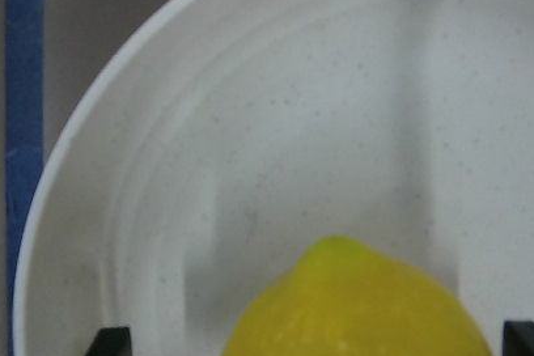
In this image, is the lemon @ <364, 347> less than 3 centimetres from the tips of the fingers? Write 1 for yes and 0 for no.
0

